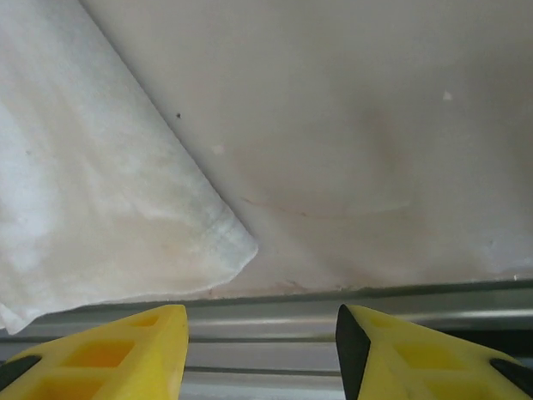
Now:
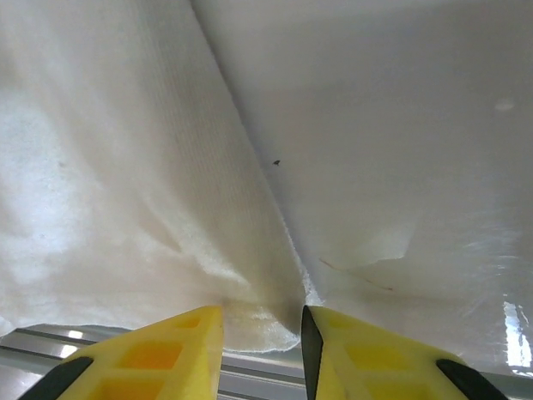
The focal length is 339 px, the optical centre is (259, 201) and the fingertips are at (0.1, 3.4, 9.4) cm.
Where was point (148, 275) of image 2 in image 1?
[113, 238]
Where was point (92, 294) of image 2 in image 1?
[76, 271]
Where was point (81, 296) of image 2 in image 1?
[68, 275]
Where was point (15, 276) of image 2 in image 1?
[14, 266]
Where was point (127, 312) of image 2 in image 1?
[106, 281]
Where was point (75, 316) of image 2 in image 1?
[68, 297]
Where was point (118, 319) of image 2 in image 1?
[102, 292]
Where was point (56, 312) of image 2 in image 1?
[52, 296]
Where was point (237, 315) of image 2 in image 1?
[185, 256]
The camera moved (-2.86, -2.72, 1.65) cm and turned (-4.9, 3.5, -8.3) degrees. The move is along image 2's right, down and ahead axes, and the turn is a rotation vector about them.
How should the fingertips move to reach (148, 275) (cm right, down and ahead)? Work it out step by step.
In image 1: (113, 238)
Lens distortion: small
With the camera's turn undone = (113, 238) rotated by (4.9, -3.5, 8.3) degrees = (86, 186)
Shift in y = 186 - 275 = -89 px
Pixels from centre = 186 - 201 = -15 px
Depth = (focal length * move down - pixels from centre * move ahead) / shift = (339 * (-2.72) - (-15) * 1.65) / (-89) = (-922.08 - (-24.75)) / (-89) = -897.33 / (-89) = 10.1 cm
Right of the camera = (x - centre x) * depth / focal length = (148 - 259) * 10.1 / 339 = -3.3 cm
Down from the camera = (y - centre y) * depth / focal length = (275 - 201) * 10.1 / 339 = 2.2 cm
Offset = (right, down, depth) - fingertips = (-3.3, 2.2, 10.1) - (0.1, 3.4, 9.4) = (-3.4, -1.2, 0.7) cm
Between the fingers? maybe
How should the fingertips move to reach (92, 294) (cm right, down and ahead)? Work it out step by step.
In image 1: (76, 271)
Lens distortion: small
With the camera's turn undone = (76, 271) rotated by (4.9, -3.5, 8.3) degrees = (44, 214)
Shift in y = 214 - 294 = -80 px
Pixels from centre = 214 - 201 = 13 px
Depth = (focal length * move down - pixels from centre * move ahead) / shift = (339 * (-2.72) - 13 * 1.65) / (-80) = (-922.08 - 21.45) / (-80) = -943.53 / (-80) = 11.8 cm
Right of the camera = (x - centre x) * depth / focal length = (92 - 259) * 11.8 / 339 = -5.8 cm
Down from the camera = (y - centre y) * depth / focal length = (294 - 201) * 11.8 / 339 = 3.2 cm
Offset = (right, down, depth) - fingertips = (-5.8, 3.2, 11.8) - (0.1, 3.4, 9.4) = (-5.9, -0.2, 2.4) cm
Between the fingers? no
